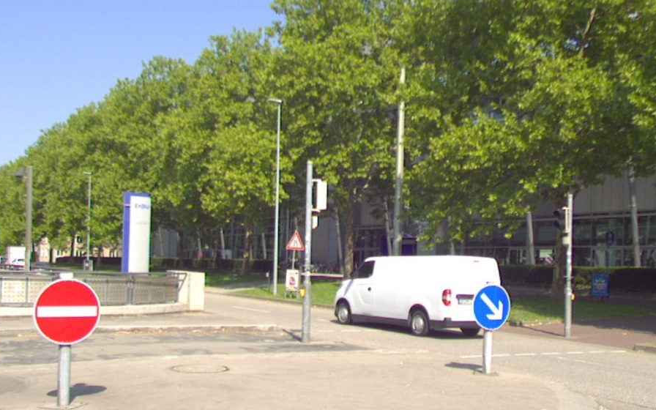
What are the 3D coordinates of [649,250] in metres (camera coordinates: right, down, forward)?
(20.57, 2.85, 46.69)

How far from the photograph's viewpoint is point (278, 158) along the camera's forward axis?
3721cm

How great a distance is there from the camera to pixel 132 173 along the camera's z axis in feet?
189

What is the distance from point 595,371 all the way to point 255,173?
980 inches

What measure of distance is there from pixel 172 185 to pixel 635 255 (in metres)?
28.9

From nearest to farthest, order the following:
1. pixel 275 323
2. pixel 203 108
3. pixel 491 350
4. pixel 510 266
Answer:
pixel 491 350
pixel 510 266
pixel 275 323
pixel 203 108

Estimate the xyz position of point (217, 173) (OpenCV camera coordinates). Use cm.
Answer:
(-584, -158, 3877)

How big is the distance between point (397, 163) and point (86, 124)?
147 ft

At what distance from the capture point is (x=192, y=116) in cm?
4594

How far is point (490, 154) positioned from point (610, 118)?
15.6 feet

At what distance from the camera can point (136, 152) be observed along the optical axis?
185 feet

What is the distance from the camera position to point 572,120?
22.0m

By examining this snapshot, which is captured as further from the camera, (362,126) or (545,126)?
(362,126)

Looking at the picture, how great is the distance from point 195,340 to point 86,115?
63.7 m

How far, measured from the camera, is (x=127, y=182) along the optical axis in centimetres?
5779

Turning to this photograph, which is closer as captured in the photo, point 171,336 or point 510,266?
point 171,336

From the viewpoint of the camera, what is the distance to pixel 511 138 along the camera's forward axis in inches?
916

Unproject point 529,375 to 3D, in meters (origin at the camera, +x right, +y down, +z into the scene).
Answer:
(3.21, 2.63, 11.46)

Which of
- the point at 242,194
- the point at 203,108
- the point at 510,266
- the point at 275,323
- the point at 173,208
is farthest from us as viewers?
the point at 173,208

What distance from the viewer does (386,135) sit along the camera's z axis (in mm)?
42429

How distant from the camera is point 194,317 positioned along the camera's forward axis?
762 inches

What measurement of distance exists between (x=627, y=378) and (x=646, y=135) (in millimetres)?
12994

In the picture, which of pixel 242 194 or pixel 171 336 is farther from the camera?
pixel 242 194
